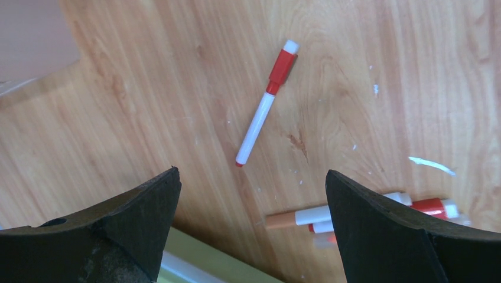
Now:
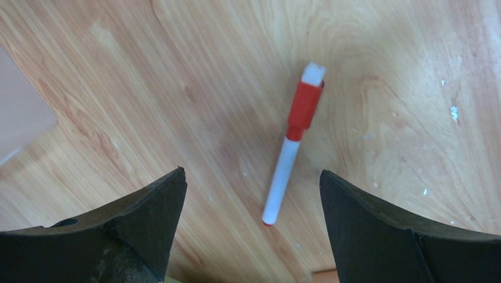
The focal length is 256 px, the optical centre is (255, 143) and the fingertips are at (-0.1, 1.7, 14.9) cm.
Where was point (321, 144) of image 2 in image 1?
[289, 102]
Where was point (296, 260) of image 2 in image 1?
[255, 204]
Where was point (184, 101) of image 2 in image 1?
[194, 56]
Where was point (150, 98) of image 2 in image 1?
[168, 50]
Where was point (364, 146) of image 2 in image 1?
[318, 107]
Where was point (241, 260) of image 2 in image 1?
[209, 202]
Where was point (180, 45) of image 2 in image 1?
[202, 13]
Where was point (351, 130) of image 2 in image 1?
[311, 93]
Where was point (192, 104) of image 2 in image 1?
[201, 60]
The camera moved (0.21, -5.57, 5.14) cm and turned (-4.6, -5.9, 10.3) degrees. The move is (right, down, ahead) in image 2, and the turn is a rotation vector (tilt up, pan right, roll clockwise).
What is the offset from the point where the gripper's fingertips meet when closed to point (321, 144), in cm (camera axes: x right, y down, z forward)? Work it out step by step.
Match in image 1: (289, 102)
Lens distortion: small
Without the rotation = (289, 102) rotated by (4.6, 5.9, -10.3) degrees = (307, 72)
Shift in y = 72 - 144 = -72 px
Pixels from centre = 72 - 143 = -71 px
Depth = (focal length × move down - pixels from centre × move ahead) / shift = (256 × (-5.57) - (-71) × 5.14) / (-72) = (-1425.92 - (-364.94)) / (-72) = -1060.98 / (-72) = 14.7 cm
Right of the camera = (x - centre x) × depth / focal length = (321 - 255) × 14.7 / 256 = 3.8 cm
Down from the camera = (y - centre y) × depth / focal length = (144 - 143) × 14.7 / 256 = 0.1 cm
From the fingertips = (right, down, depth) - fingertips = (3.8, 0.1, 14.7) - (-0.1, 1.7, 14.9) = (3.9, -1.6, -0.2) cm
Would the fingertips close on that exact spot? maybe
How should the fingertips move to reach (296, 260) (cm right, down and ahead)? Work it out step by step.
Match in image 1: (255, 204)
Lens distortion: small
Without the rotation = (255, 204) rotated by (4.6, 5.9, -10.3) degrees = (290, 180)
Shift in y = 180 - 260 = -80 px
Pixels from centre = 180 - 143 = 37 px
Depth = (focal length × move down - pixels from centre × move ahead) / shift = (256 × (-5.57) - 37 × 5.14) / (-80) = (-1425.92 - 190.18) / (-80) = -1616.1 / (-80) = 20.2 cm
Right of the camera = (x - centre x) × depth / focal length = (296 - 255) × 20.2 / 256 = 3.2 cm
Down from the camera = (y - centre y) × depth / focal length = (260 - 143) × 20.2 / 256 = 9.2 cm
From the fingertips = (right, down, depth) - fingertips = (3.2, 9.2, 20.2) - (-0.1, 1.7, 14.9) = (3.3, 7.5, 5.3) cm
Would the fingertips close on that exact spot? no
